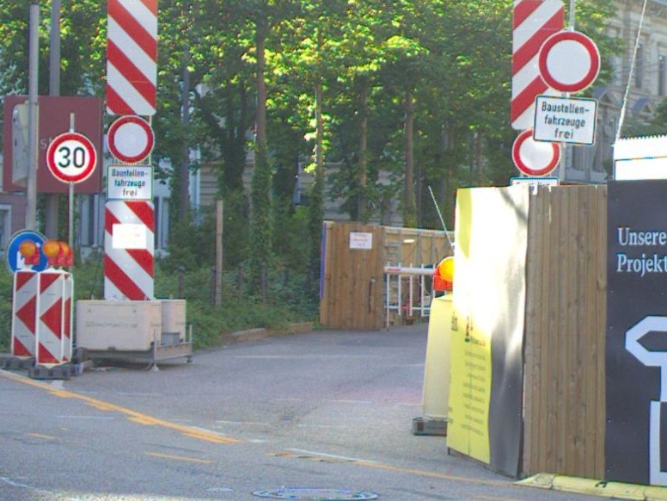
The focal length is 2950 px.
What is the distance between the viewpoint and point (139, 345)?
36.1 m

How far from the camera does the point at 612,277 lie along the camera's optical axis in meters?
19.5

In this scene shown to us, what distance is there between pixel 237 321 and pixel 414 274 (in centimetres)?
1165

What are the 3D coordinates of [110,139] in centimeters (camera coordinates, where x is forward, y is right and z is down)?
(3548, -267, -133)

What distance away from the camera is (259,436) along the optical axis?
76.2ft

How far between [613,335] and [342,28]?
42.1 meters

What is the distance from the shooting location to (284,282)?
180 feet

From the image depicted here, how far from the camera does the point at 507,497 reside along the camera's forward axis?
18254 mm

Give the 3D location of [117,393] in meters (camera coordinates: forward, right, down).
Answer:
(28.54, -2.08, 1.37)

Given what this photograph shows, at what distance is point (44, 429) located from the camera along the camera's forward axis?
23266mm

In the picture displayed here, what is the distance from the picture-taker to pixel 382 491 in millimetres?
18366

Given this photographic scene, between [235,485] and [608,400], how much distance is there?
260 cm

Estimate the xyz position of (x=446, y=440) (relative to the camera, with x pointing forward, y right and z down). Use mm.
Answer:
(23325, 893, 1492)

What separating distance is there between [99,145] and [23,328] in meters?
4.03

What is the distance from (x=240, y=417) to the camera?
2512 centimetres

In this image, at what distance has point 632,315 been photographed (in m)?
19.3
